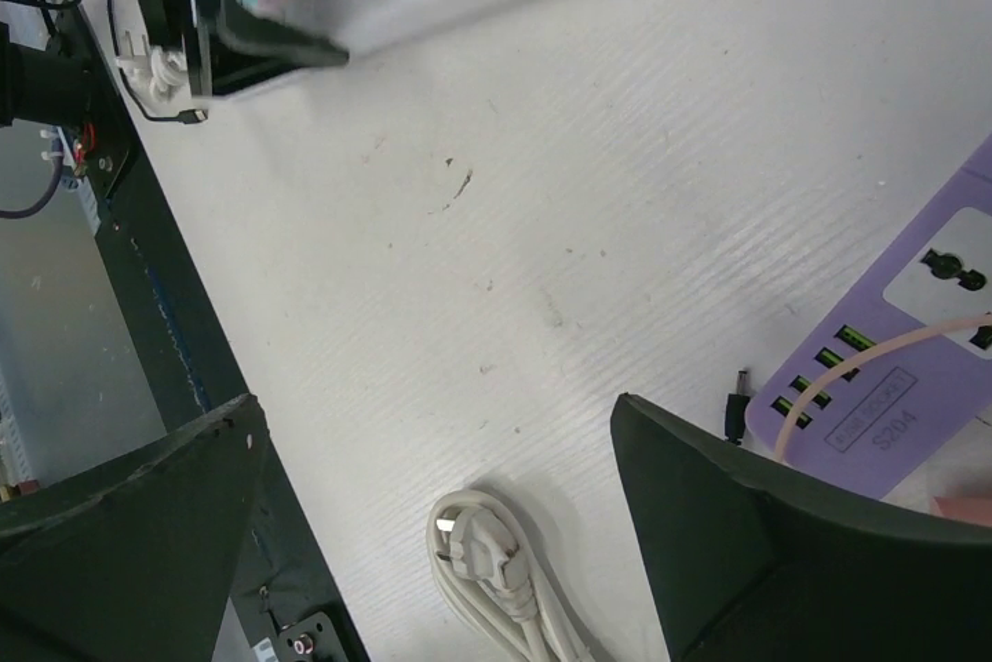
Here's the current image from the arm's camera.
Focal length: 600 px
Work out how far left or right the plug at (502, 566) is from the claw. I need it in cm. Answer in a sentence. The off-center distance of the plug at (502, 566) from the gripper centerline is 2.7 centimeters to the right.
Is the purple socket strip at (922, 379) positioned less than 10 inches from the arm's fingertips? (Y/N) Y
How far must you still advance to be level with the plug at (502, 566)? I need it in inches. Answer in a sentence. Projected onto the approach axis, the distance from the fingertips to the plug at (502, 566) comes to 0.5 inches.
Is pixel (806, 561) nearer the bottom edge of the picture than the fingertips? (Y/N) Y.
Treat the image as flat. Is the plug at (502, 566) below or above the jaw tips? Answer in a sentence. The plug at (502, 566) appears below the jaw tips in the image.
